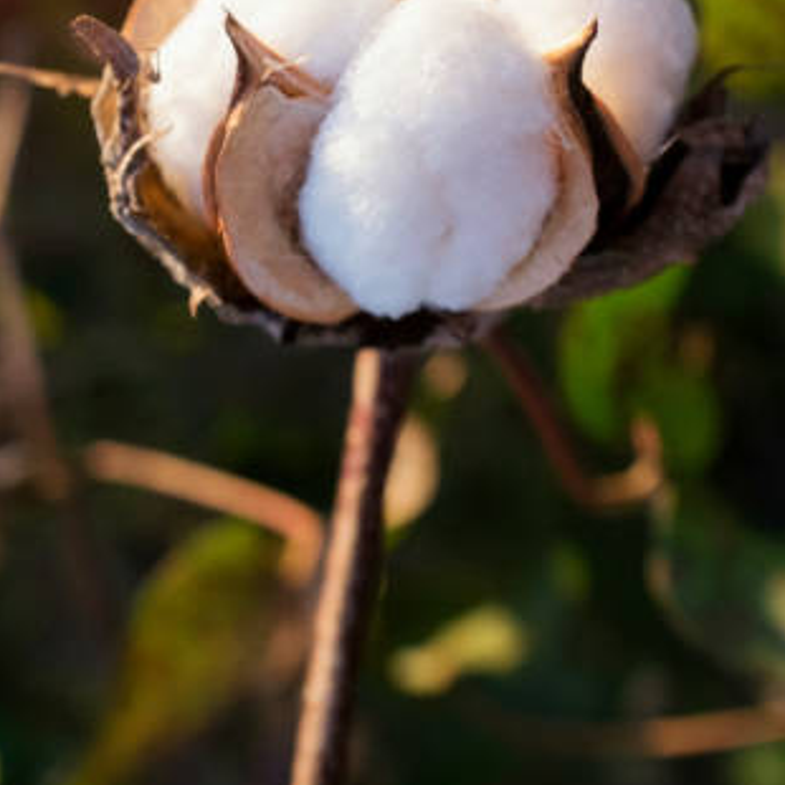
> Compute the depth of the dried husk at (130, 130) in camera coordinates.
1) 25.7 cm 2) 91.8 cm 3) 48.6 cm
1) 25.7 cm
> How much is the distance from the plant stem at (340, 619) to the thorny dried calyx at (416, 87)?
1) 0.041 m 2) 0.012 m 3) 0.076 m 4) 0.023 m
3) 0.076 m
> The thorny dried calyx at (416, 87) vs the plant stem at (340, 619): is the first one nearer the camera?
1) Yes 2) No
1) Yes
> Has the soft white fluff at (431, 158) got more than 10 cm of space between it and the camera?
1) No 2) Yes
2) Yes
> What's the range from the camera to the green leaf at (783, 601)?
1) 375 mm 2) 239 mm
1) 375 mm
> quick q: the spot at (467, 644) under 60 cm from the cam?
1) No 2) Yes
2) Yes
